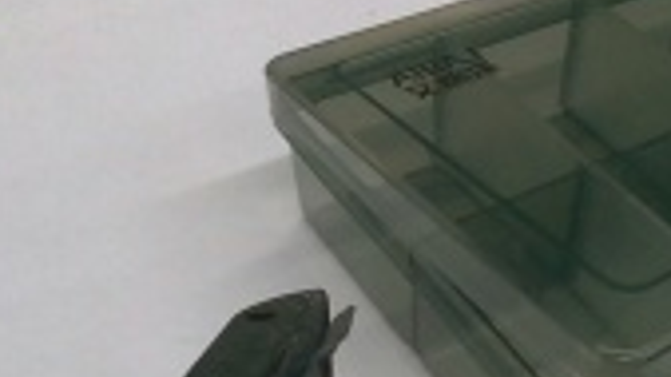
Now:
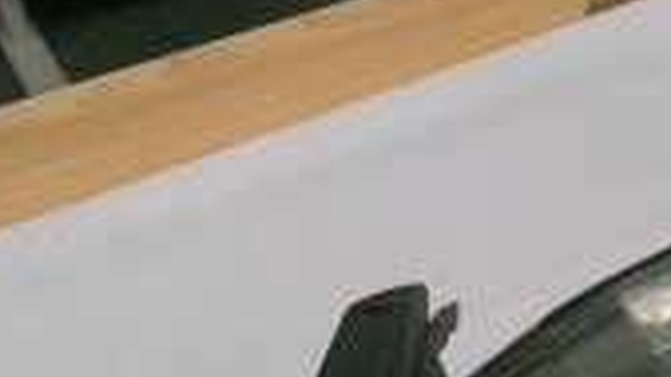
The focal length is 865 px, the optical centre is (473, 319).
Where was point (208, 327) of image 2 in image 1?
[159, 38]
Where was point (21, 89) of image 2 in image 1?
hidden
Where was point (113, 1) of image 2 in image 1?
out of view
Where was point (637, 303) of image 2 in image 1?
moved
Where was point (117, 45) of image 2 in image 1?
hidden
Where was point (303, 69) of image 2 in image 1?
out of view
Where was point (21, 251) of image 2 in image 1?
out of view
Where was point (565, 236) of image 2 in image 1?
out of view
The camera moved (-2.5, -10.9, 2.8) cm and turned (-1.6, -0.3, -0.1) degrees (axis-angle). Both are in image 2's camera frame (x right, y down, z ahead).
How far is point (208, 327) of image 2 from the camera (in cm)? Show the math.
Match in image 1: (159, 38)
Lens distortion: small
Corrected for the turn = (159, 38) rotated by (1.6, 0.3, 0.1) degrees = (162, 11)
Parallax in y = 11 − 327 = -316 px
Pixels from centre = 11 − 319 = -308 px
Depth = (focal length × move down − pixels from centre × move ahead) ÷ parallax = (865 × (-10.9) − (-308) × 2.8) ÷ (-316) = (-9428.5 − (-862.4)) ÷ (-316) = -8566.1 ÷ (-316) = 27.1 cm
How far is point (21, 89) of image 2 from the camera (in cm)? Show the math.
Match in image 1: hidden, so can't triangulate
Depth by eye ≈ 144.8 cm
